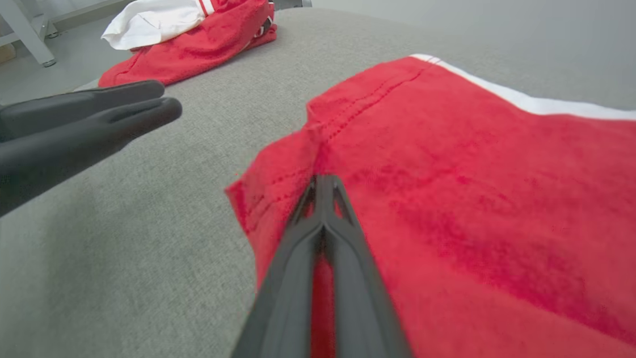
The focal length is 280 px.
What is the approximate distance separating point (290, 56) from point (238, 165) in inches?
6.69

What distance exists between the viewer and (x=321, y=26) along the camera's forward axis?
0.368 meters

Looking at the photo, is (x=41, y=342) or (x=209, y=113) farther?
(x=209, y=113)

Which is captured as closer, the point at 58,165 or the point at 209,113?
the point at 58,165

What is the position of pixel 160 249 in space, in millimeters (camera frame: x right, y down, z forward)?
(-85, 38, 153)

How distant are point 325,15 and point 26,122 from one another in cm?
39.2

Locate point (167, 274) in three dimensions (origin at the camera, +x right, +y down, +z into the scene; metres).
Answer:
(-0.075, 0.048, 0.142)

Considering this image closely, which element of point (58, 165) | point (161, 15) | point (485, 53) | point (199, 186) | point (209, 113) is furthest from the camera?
point (161, 15)

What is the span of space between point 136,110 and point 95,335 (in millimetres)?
107

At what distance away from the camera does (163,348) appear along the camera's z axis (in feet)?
0.392

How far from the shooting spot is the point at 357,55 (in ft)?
0.935

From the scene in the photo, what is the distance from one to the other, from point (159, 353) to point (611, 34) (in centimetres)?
66.0

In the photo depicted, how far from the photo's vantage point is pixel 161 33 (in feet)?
0.979

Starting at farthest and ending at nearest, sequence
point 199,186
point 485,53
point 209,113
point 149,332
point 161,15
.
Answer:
point 161,15, point 485,53, point 209,113, point 199,186, point 149,332

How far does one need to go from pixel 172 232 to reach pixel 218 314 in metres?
0.059

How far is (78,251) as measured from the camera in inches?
6.40

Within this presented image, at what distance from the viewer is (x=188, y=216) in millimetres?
164

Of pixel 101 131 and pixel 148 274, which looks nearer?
pixel 101 131

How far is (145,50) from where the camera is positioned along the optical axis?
0.306 meters

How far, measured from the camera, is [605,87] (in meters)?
0.208

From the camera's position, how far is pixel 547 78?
0.223 meters

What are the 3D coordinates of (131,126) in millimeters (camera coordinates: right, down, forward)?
(-74, -21, 110)

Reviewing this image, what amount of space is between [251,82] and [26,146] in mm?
195
